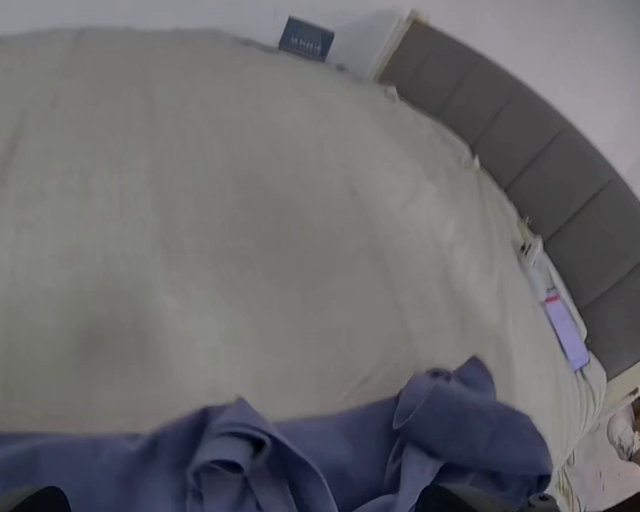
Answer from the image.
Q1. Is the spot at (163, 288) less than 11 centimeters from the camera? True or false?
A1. false

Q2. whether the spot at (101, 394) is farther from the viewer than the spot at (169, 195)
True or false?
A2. false

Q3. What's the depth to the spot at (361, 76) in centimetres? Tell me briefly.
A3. Close to 103.8 centimeters.

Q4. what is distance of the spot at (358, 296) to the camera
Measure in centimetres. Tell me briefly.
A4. Roughly 29.5 centimeters from the viewpoint.

